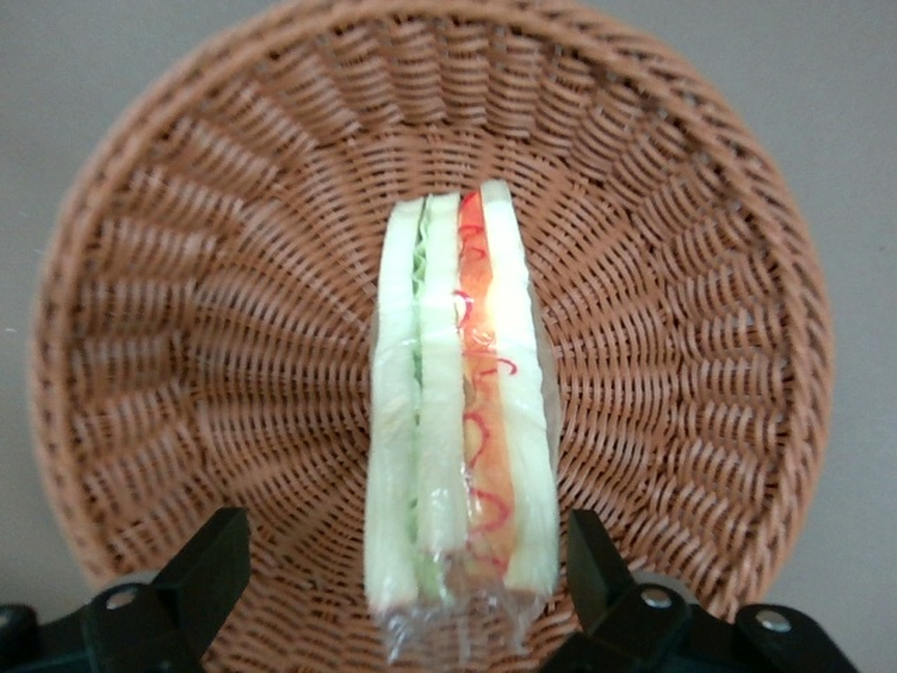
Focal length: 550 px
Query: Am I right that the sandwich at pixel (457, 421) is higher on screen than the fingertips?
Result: Yes
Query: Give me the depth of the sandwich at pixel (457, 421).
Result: 14.0 centimeters
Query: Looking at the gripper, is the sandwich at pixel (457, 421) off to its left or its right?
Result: Right
